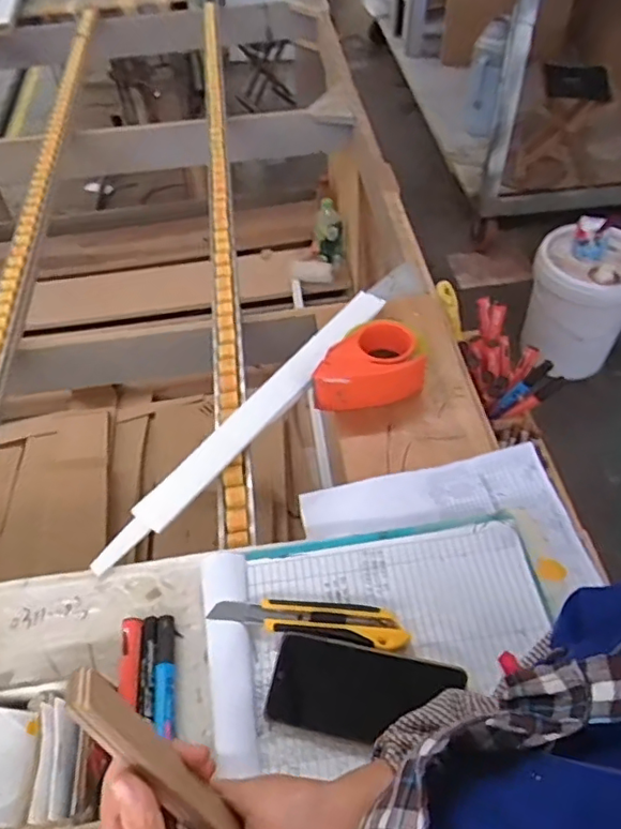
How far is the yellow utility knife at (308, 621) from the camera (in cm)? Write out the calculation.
Edge pixels: (216, 603), (409, 635)
Real size across the view: about 18.6 cm
Size in pixels = sqrt((409 - 216)^2 + (635 - 603)^2) = 196 px
Focal length: about 620 px
Depth = focal length * real size / size in pixels = 620 * 18.6 / 196 = 58.8 cm
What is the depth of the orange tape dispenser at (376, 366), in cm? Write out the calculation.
Edge pixels: (315, 371), (426, 371)
Real size across the view: about 14.9 cm
Size in pixels = 426 - 315 = 111 px
Depth = focal length * real size / size in pixels = 620 * 14.9 / 111 = 83.2 cm
